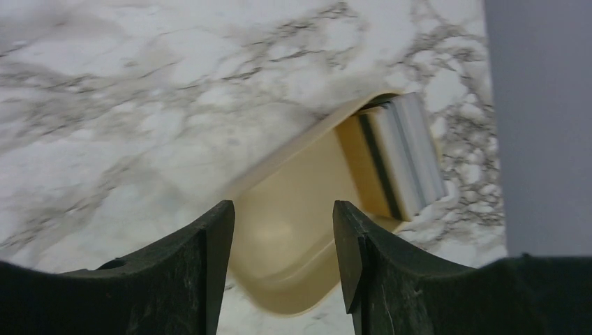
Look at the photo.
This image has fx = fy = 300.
- camera distance: the surface at x=57, y=67 less than the surface at x=444, y=267? (yes/no)
- No
- Can you tell if the surface at x=188, y=86 is more than 20 inches away from the camera? (yes/no)
- No
- Straight-line distance, the surface at x=315, y=50 to the surface at x=188, y=86?
- 4.2 inches
- Determine whether the surface at x=315, y=50 is positioned farther from the camera than the surface at x=80, y=218. (yes/no)
- Yes
- Give me the range from the camera to the surface at x=183, y=169.
- 8.5 inches
- Give me the range from the camera to the surface at x=239, y=181.
- 9.1 inches
